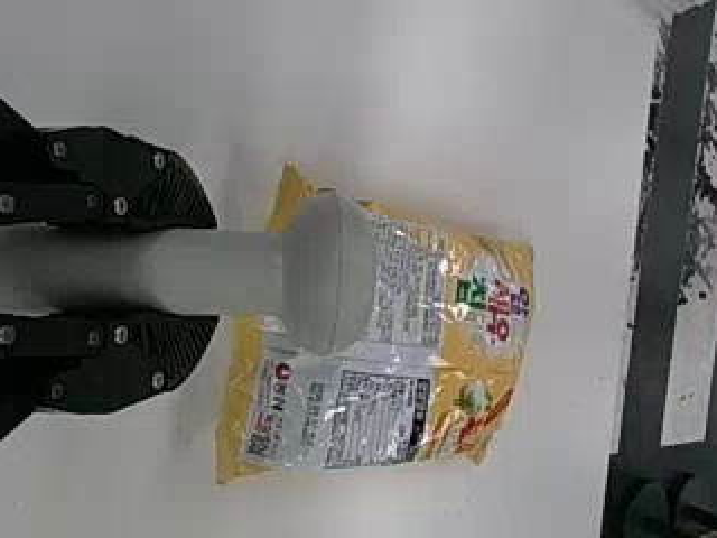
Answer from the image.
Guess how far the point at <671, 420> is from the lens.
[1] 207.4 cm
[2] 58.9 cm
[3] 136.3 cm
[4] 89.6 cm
[1] 207.4 cm
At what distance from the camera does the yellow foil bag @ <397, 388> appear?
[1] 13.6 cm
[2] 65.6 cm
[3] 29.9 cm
[3] 29.9 cm
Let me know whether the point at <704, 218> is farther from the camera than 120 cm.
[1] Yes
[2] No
[1] Yes
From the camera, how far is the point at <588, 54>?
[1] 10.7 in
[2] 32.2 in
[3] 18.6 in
[3] 18.6 in
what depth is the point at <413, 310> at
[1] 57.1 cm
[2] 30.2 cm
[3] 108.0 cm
[2] 30.2 cm
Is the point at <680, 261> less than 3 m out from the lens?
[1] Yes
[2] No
[1] Yes
